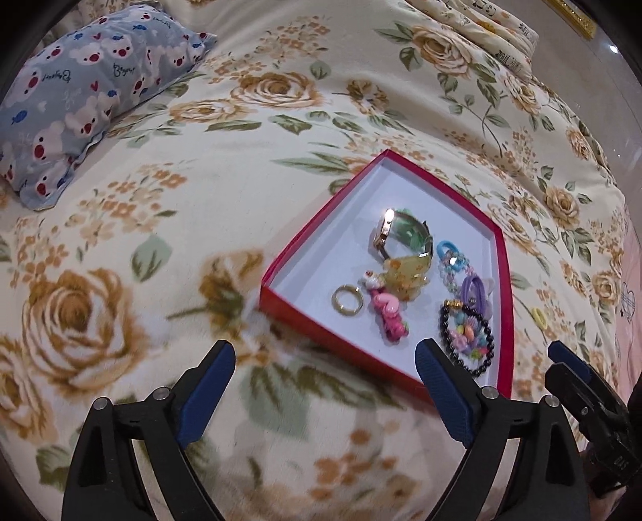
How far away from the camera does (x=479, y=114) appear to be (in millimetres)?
429

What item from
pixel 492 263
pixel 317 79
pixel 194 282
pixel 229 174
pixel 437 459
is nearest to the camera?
pixel 437 459

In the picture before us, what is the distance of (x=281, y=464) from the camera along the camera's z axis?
0.10 metres

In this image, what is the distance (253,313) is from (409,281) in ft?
0.40

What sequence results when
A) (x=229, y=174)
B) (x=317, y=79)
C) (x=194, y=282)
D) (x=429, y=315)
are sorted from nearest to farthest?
1. (x=194, y=282)
2. (x=429, y=315)
3. (x=229, y=174)
4. (x=317, y=79)

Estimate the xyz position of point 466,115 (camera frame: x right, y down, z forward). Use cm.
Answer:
(34.3, -38.7, 43.5)

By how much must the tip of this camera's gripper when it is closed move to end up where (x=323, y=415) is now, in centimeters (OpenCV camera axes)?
(-0.1, 4.8, -0.2)

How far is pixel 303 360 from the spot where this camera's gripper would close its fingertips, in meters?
0.04

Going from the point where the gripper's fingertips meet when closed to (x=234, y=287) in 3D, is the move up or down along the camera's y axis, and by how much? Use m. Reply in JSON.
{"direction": "up", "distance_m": 0.025}

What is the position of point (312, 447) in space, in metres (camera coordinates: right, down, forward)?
(-0.007, 0.096, 0.113)

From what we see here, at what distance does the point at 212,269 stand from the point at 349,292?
0.359ft

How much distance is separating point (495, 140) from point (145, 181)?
0.73 meters

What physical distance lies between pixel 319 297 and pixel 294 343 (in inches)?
1.52

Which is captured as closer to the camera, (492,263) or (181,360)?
(181,360)

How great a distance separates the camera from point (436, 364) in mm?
88

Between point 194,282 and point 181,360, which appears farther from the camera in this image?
point 194,282

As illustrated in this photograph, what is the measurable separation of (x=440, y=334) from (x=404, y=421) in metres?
0.09

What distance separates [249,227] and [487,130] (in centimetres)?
62.3

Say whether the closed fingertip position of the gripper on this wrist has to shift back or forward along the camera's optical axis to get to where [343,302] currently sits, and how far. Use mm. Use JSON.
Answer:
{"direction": "forward", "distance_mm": 55}

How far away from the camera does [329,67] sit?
1.282 feet

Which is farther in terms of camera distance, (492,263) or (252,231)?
(492,263)

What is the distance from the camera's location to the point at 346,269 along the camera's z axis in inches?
8.04

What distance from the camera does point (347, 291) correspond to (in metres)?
0.19

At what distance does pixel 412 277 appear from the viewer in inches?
7.44

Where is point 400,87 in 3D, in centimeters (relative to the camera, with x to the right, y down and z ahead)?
(16.6, -41.6, 41.4)

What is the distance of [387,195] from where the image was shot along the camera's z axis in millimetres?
291

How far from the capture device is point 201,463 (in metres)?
0.10
